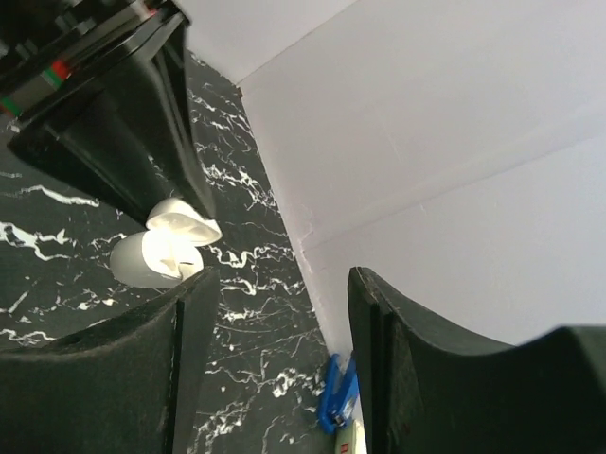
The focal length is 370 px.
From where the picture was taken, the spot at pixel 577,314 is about 0.51 m away.
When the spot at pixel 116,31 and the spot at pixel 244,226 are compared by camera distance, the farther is the spot at pixel 244,226.
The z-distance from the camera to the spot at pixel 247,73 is 0.78 m.
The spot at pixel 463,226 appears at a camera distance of 0.59 m.
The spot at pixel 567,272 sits 0.52 m from the camera.
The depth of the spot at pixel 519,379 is 0.04 m.
